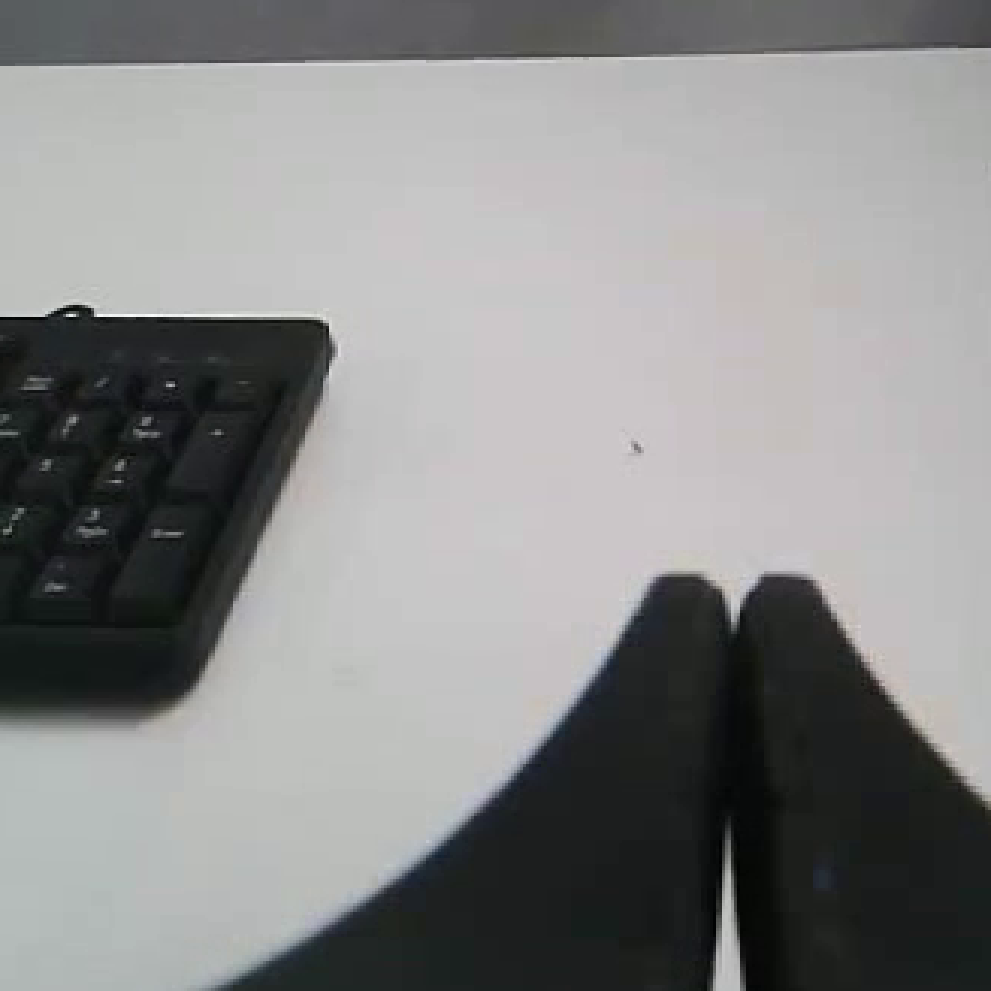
<question>Which way is the keyboard seen at (7, 509), left or right of the gripper jaws?</question>
<answer>left</answer>
<question>How far ahead along the tool axis is the keyboard seen at (7, 509) from the TCP? In mm, please. Just the number.</question>
<answer>241</answer>
